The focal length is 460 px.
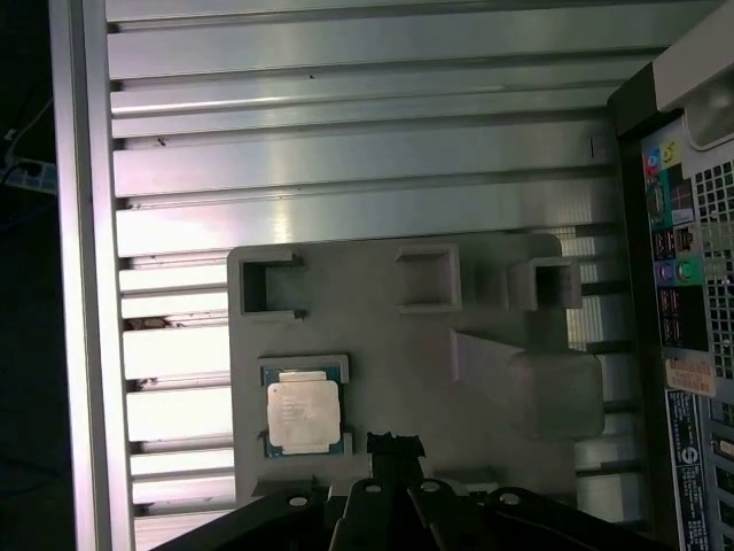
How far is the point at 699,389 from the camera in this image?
25.5 centimetres

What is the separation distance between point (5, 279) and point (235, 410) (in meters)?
1.14

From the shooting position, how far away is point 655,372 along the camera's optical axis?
28.3 cm

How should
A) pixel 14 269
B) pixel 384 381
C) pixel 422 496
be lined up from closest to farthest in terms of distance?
pixel 422 496 → pixel 384 381 → pixel 14 269

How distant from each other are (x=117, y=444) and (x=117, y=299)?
0.09 m

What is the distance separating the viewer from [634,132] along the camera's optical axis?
10.96 inches

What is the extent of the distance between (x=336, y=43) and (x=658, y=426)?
1.067 feet

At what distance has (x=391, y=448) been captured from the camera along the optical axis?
151mm

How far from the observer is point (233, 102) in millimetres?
302

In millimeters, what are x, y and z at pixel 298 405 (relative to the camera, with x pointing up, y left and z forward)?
(-75, 41, 273)

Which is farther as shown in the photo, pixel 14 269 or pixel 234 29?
pixel 14 269

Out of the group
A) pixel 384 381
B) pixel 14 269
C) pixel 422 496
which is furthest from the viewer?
pixel 14 269

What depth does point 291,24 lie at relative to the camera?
304mm

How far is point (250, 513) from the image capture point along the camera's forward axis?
0.325 feet

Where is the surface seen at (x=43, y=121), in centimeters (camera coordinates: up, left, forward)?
(39.7, 80.4, 111.3)

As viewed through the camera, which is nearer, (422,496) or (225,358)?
(422,496)

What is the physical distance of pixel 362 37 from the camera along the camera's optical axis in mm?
305

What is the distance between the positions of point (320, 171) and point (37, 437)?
46.88 inches

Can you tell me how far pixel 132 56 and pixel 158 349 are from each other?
196mm

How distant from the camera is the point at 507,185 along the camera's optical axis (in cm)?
30.3

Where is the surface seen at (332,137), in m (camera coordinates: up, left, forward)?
(0.096, 0.023, 0.302)

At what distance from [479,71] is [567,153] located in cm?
8.1

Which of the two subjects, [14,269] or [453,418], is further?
[14,269]
